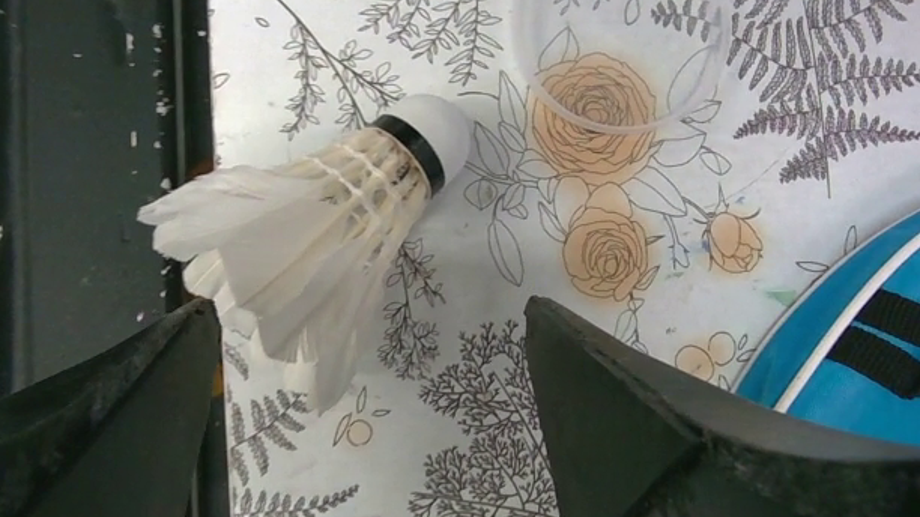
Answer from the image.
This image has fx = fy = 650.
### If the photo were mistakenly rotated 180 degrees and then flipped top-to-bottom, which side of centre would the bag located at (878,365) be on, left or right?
left

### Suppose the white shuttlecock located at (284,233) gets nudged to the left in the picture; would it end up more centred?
no

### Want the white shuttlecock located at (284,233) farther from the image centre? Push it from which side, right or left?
right

